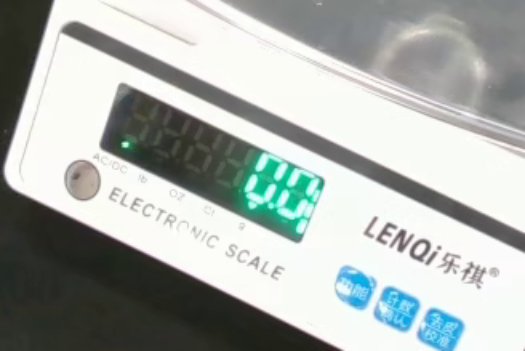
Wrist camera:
The real-world width of the green display at 154,137 is close to 2.5 cm.
Between the balance at 372,2 and the green display at 154,137, the distance is 8.8 cm.
At its longest, the green display at 154,137 measures roughly 7.6 cm.
In camera coordinates, the green display at 154,137 has a depth of 33.1 cm.
